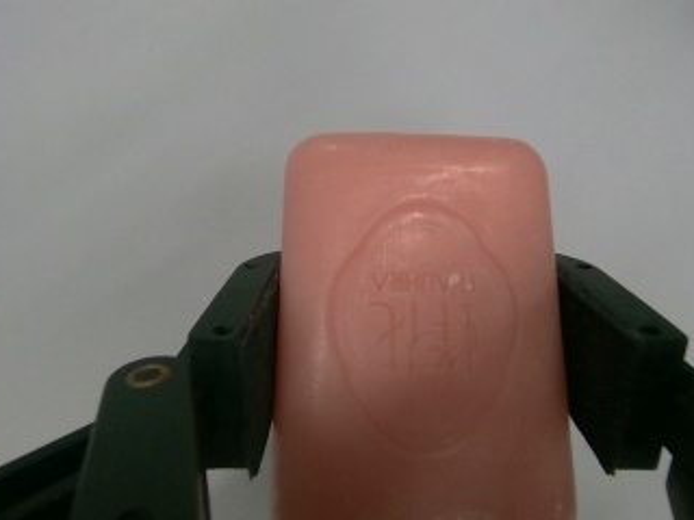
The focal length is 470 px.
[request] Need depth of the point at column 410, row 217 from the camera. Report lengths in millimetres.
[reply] Approx. 82 millimetres.
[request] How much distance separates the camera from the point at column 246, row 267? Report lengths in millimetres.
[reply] Approx. 92 millimetres.
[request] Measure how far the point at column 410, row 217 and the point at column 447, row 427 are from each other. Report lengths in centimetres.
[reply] Approx. 3.5 centimetres.
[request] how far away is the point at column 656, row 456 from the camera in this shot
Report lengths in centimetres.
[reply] Approx. 7.1 centimetres.
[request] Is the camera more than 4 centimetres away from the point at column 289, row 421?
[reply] Yes.
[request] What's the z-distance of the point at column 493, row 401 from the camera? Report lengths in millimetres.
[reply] Approx. 76 millimetres.
